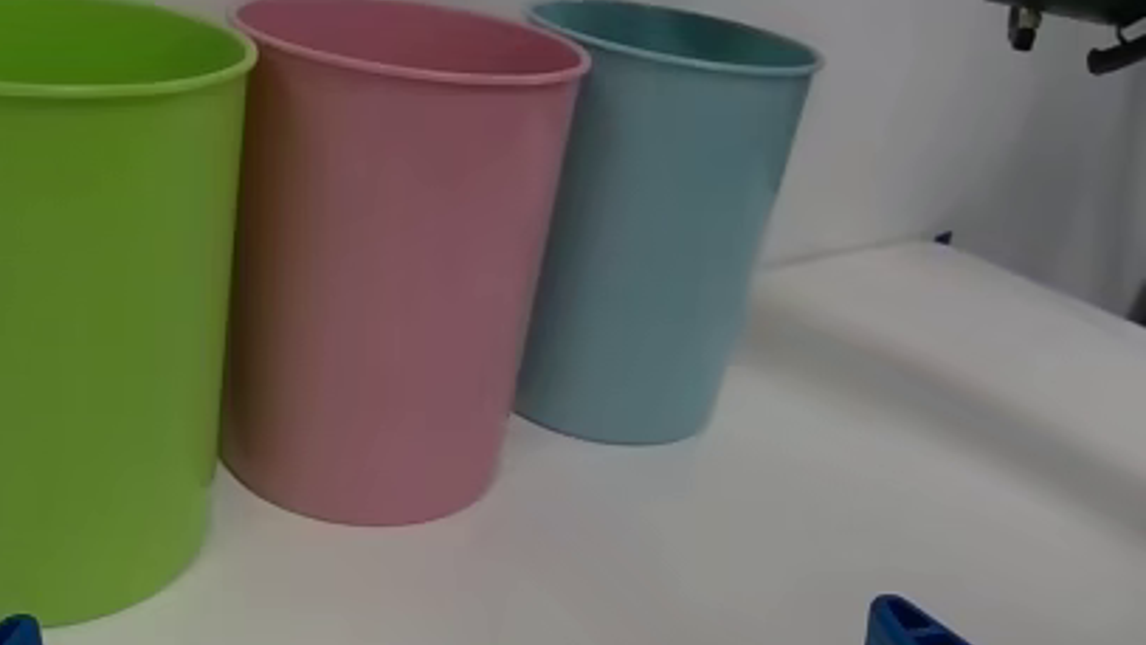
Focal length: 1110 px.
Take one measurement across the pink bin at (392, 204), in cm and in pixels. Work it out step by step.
Real span ≈ 26.2 cm
Opposite edges: (396, 521), (413, 3)
Span in pixels = sqrt((413 - 396)^2 + (521 - 3)^2) = 518 px
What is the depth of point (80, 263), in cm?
37.3
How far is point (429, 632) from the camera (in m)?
0.455
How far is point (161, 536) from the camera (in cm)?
44.4
